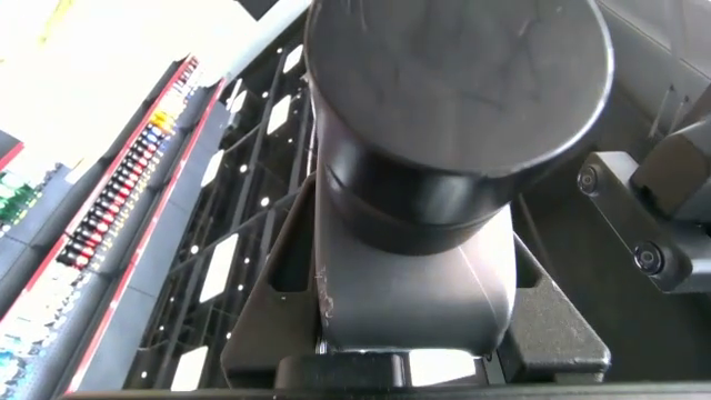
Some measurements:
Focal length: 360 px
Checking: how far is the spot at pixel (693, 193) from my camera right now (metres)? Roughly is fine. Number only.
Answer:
0.18
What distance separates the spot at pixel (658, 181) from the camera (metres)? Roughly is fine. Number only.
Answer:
0.19
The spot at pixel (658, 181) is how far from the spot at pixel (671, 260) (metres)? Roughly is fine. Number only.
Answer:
0.04
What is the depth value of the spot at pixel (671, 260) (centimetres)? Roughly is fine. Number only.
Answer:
18
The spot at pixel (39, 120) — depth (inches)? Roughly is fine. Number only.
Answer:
29
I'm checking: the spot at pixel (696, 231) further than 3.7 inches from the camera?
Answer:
yes
